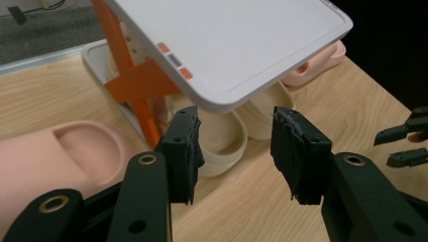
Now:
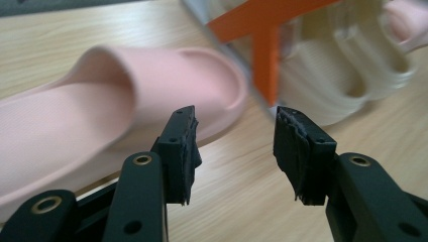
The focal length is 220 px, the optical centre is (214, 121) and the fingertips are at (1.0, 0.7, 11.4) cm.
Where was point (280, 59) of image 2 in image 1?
[161, 122]
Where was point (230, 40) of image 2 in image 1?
[122, 102]
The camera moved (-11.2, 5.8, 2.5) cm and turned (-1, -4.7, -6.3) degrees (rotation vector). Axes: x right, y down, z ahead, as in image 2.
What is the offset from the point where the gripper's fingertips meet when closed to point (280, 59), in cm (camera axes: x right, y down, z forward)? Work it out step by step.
Same point in image 1: (161, 122)
Lens distortion: small
With the camera's turn undone = (161, 122) rotated by (1, 4.7, 6.3) degrees = (180, 113)
Disparity in x = 180 - 280 = -100 px
Pixels from centre = 180 - 214 = -34 px
Depth = (focal length * move right - pixels from centre * move ahead) / disparity = (220 * (-11.2) - (-34) * 2.5) / (-100) = (-2464 - (-85)) / (-100) = -2379 / (-100) = 23.8 cm
Right of the camera = (x - centre x) * depth / focal length = (280 - 214) * 23.8 / 220 = 7.1 cm
Down from the camera = (y - centre y) * depth / focal length = (59 - 121) * 23.8 / 220 = -6.7 cm
Offset = (right, down, depth) - fingertips = (7.1, -6.7, 23.8) - (1.0, 0.7, 11.4) = (6.1, -7.4, 12.4) cm
Between the fingers? no
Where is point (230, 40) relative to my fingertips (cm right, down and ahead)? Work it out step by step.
Same point in image 1: (122, 102)
Lens distortion: small
With the camera's turn undone = (122, 102) rotated by (1, 4.7, 6.3) degrees = (145, 90)
Disparity in x = 145 - 230 = -85 px
Pixels from centre = 145 - 214 = -69 px
Depth = (focal length * move right - pixels from centre * move ahead) / disparity = (220 * (-11.2) - (-69) * 2.5) / (-85) = (-2464 - (-172.5)) / (-85) = -2291.5 / (-85) = 27.0 cm
Right of the camera = (x - centre x) * depth / focal length = (230 - 214) * 27.0 / 220 = 2.0 cm
Down from the camera = (y - centre y) * depth / focal length = (40 - 121) * 27.0 / 220 = -9.9 cm
Offset = (right, down, depth) - fingertips = (2.0, -9.9, 27.0) - (1.0, 0.7, 11.4) = (1.0, -10.6, 15.6) cm
Between the fingers? no
